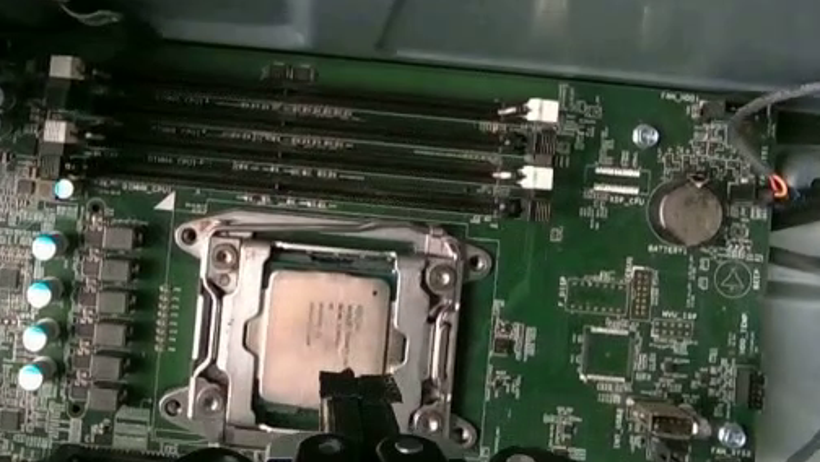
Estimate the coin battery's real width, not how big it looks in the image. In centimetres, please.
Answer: 2.3
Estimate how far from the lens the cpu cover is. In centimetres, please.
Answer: 20.5
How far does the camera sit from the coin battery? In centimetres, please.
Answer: 20.4
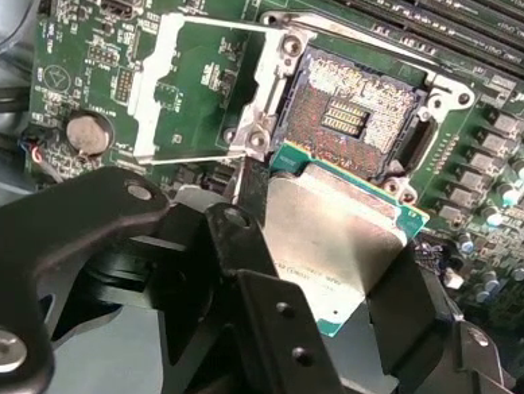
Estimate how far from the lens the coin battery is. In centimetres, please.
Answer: 25.5
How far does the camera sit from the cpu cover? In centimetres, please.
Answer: 24.6
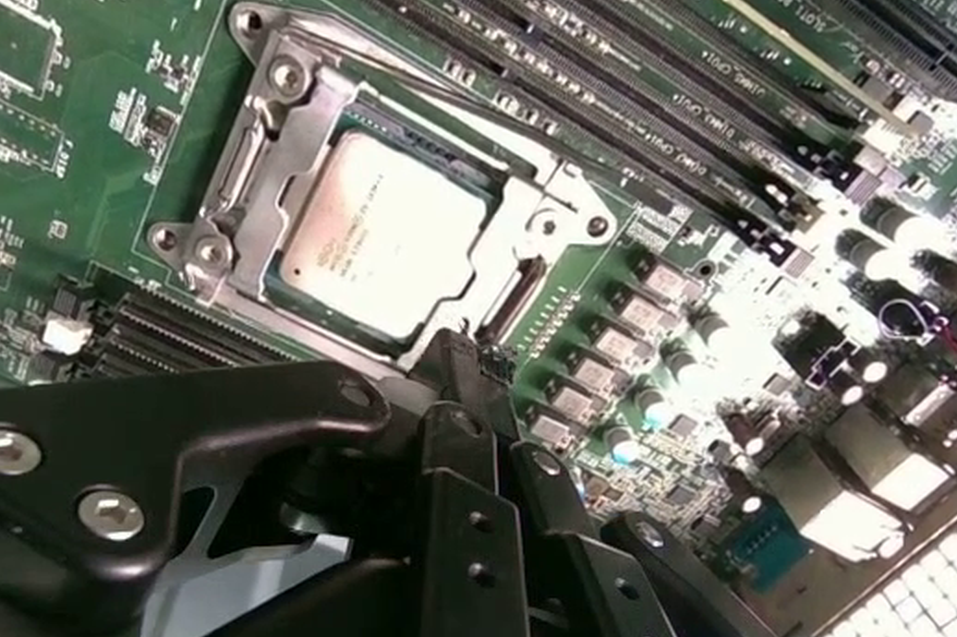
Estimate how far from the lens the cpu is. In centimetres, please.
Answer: 17.8
